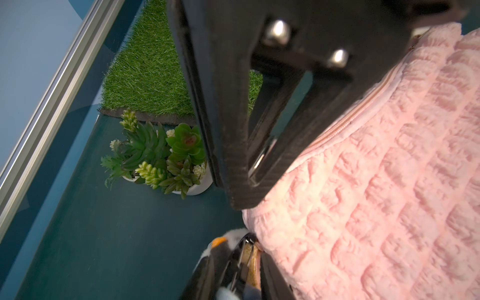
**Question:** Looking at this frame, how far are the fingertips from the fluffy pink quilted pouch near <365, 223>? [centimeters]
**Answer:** 8.7

